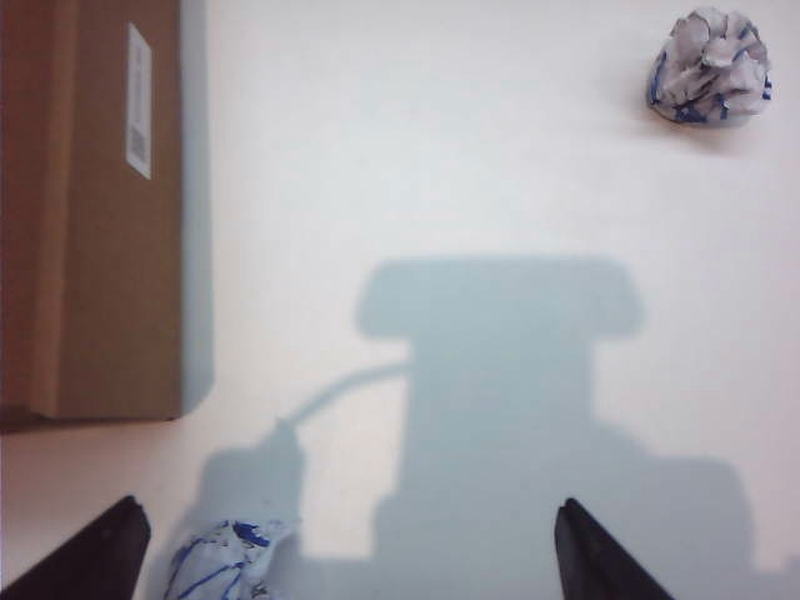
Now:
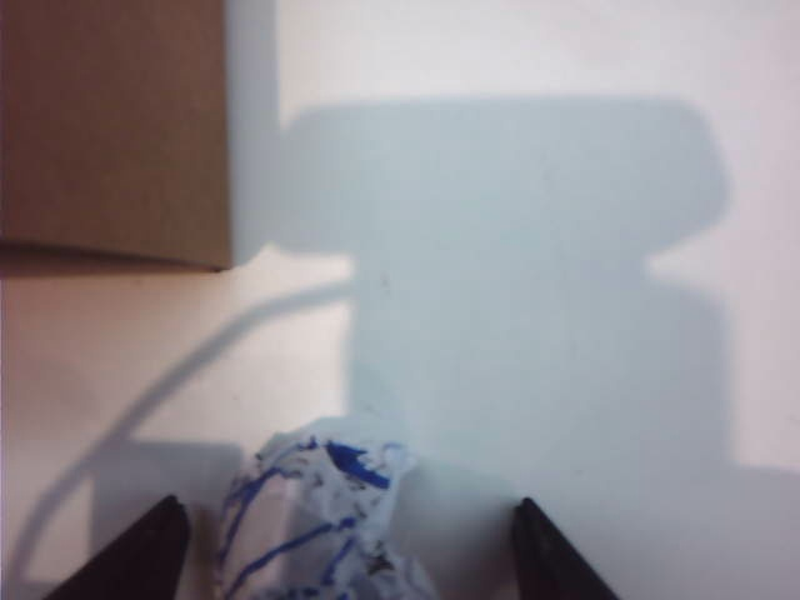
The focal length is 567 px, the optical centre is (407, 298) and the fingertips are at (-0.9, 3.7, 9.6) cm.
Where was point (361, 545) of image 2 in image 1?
[247, 579]
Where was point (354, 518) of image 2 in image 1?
[244, 563]
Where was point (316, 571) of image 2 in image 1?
[218, 593]
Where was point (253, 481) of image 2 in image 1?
[187, 549]
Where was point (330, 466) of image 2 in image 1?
[234, 536]
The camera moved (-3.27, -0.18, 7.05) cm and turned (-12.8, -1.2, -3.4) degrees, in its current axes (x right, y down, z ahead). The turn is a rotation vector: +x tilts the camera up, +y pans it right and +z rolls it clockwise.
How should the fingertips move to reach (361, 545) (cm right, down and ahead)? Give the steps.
In image 1: (247, 579)
Lens distortion: small
Corrected for the turn = (247, 579) rotated by (12.8, 1.2, 3.4) degrees = (260, 425)
Parallax in y = 425 − 545 = -120 px
Pixels from centre = 425 − 298 = 127 px
Depth = (focal length × move down − pixels from centre × move ahead) / parallax = (567 × (-0.18) − 127 × 7.05) / (-120) = (-102.06 − 895.35) / (-120) = -997.41 / (-120) = 8.3 cm
Right of the camera = (x − centre x) × depth / focal length = (361 − 407) × 8.3 / 567 = -0.7 cm
Down from the camera = (y − centre y) × depth / focal length = (545 − 298) × 8.3 / 567 = 3.6 cm
Offset = (right, down, depth) − fingertips = (-0.7, 3.6, 8.3) − (-0.9, 3.7, 9.6) = (0.2, -0.1, -1.3) cm
Between the fingers? yes
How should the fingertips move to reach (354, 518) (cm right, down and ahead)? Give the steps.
In image 1: (244, 563)
Lens distortion: small
Corrected for the turn = (244, 563) rotated by (12.8, 1.2, 3.4) degrees = (257, 411)
Parallax in y = 411 − 518 = -107 px
Pixels from centre = 411 − 298 = 113 px
Depth = (focal length × move down − pixels from centre × move ahead) / parallax = (567 × (-0.18) − 113 × 7.05) / (-107) = (-102.06 − 796.65) / (-107) = -898.71 / (-107) = 8.4 cm
Right of the camera = (x − centre x) × depth / focal length = (354 − 407) × 8.4 / 567 = -0.8 cm
Down from the camera = (y − centre y) × depth / focal length = (518 − 298) × 8.4 / 567 = 3.3 cm
Offset = (right, down, depth) − fingertips = (-0.8, 3.3, 8.4) − (-0.9, 3.7, 9.6) = (0.1, -0.4, -1.2) cm
Between the fingers? maybe
